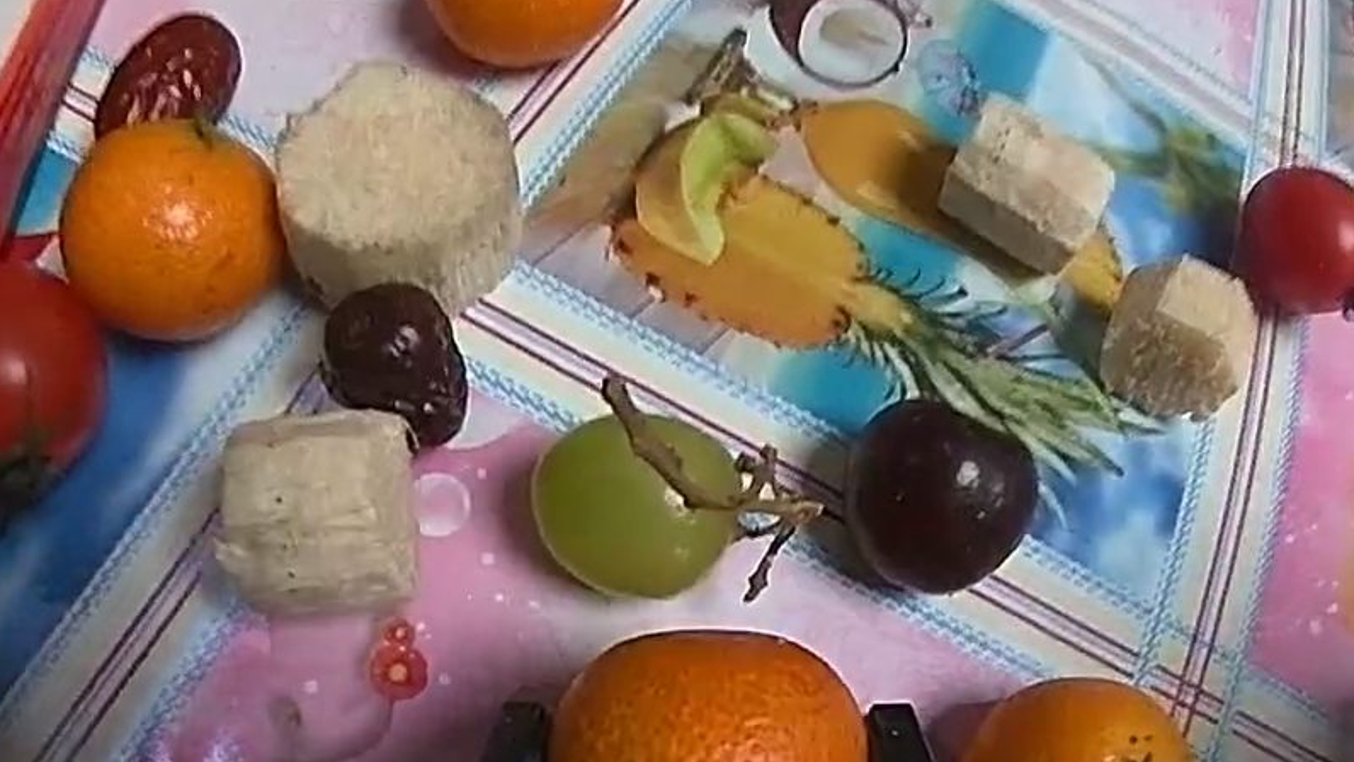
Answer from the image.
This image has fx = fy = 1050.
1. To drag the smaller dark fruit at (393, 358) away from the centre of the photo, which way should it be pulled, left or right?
left
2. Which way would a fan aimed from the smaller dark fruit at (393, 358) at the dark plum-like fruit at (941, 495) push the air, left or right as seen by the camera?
right
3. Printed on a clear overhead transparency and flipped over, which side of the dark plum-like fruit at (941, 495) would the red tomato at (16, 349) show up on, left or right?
right
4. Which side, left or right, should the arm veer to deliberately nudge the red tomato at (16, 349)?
left
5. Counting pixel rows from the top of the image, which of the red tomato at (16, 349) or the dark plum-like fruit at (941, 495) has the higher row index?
the dark plum-like fruit
